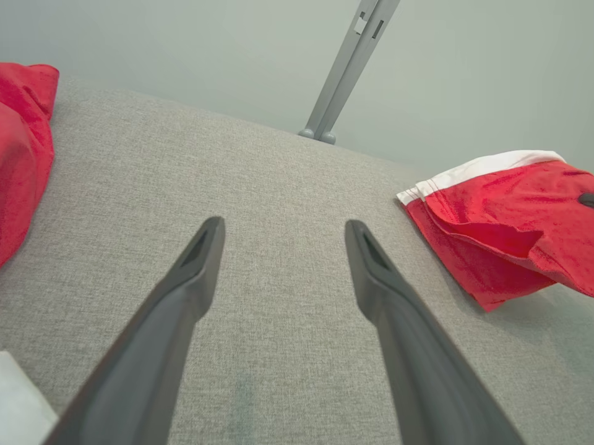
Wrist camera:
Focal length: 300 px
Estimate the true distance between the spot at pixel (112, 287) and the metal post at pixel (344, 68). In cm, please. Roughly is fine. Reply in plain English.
It comes to 60 centimetres.

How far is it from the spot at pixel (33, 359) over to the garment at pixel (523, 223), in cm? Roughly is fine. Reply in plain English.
Roughly 35 centimetres in a straight line.

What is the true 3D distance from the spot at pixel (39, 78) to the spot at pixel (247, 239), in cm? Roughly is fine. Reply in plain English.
I'd say 21 centimetres.

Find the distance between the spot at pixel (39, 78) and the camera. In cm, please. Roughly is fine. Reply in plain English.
The spot at pixel (39, 78) sits about 21 centimetres away.

